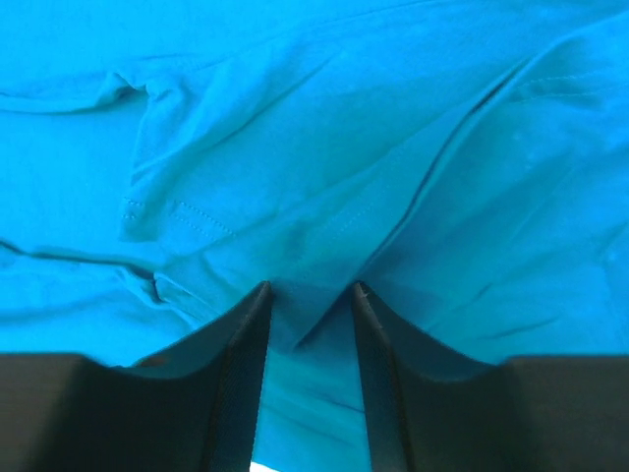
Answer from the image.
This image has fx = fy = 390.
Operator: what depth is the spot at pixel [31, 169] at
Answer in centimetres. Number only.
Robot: 17.8
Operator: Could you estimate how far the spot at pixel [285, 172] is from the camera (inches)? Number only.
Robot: 6.0
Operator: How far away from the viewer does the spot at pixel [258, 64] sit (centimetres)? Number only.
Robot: 14.4
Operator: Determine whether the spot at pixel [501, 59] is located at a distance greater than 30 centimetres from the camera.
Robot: No
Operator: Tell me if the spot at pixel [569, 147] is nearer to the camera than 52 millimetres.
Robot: No
